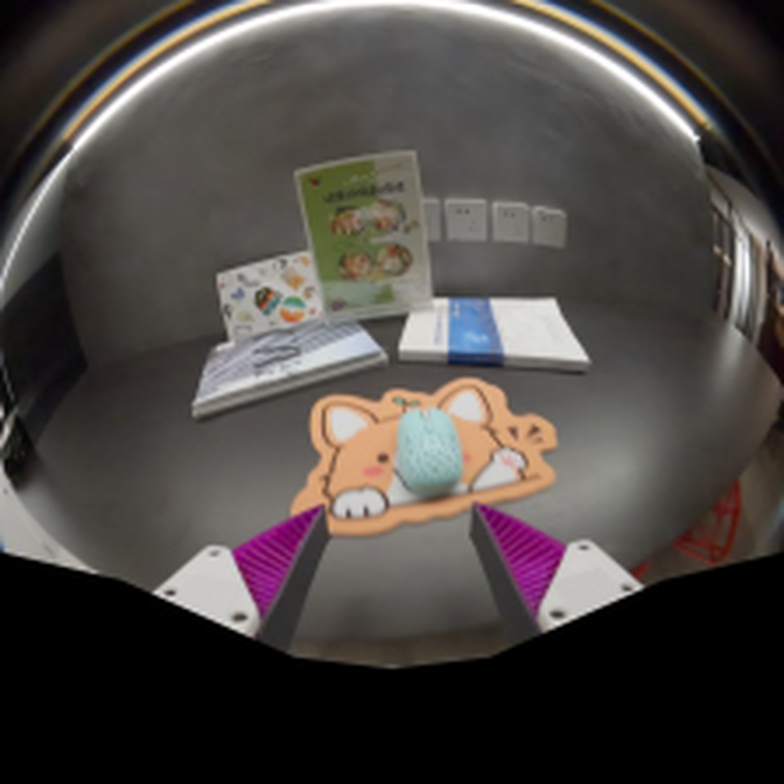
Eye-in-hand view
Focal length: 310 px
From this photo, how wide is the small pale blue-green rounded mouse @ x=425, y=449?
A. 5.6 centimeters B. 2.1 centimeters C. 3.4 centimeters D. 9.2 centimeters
A.

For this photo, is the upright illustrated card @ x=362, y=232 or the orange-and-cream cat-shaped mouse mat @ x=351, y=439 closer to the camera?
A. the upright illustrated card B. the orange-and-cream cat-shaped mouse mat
B.

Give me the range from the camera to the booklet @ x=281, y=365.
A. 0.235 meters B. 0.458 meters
B.

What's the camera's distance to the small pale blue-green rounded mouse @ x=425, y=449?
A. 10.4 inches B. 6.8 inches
A.

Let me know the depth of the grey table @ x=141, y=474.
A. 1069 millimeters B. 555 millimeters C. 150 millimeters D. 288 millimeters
D.

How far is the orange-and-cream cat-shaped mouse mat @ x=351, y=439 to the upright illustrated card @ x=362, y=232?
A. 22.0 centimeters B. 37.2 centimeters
B.

